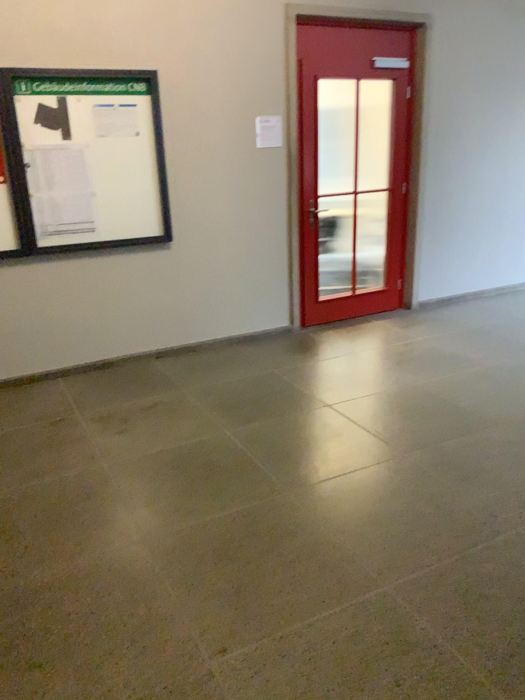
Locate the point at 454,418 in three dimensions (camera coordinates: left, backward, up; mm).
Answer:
(-1093, -3295, -431)

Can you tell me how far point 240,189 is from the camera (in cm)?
441

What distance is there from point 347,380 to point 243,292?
4.06 ft

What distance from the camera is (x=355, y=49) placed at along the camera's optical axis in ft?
15.0

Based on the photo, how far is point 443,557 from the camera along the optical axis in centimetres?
219

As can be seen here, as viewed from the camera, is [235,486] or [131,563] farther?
[235,486]

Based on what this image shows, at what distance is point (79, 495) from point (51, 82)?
8.36ft

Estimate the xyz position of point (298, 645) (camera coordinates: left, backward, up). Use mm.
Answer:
(-115, -1826, -953)

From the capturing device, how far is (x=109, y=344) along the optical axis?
14.0 ft

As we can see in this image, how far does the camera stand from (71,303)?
13.3 ft

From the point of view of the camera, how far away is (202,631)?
1.89 meters

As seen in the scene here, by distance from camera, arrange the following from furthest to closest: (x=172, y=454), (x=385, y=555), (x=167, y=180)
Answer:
(x=167, y=180), (x=172, y=454), (x=385, y=555)

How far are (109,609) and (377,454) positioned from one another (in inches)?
59.4

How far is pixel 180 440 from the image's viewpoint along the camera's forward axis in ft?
10.4

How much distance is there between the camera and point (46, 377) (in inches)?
159

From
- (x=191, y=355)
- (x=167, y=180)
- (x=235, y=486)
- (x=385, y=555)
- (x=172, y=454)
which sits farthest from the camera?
(x=191, y=355)

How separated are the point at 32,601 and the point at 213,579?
635mm

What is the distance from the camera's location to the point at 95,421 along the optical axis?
11.1 feet

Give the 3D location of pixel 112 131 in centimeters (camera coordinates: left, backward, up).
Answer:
(99, -386, 140)

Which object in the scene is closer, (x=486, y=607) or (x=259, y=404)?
(x=486, y=607)

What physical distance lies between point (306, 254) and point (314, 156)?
0.78m

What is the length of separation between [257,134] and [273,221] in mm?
669
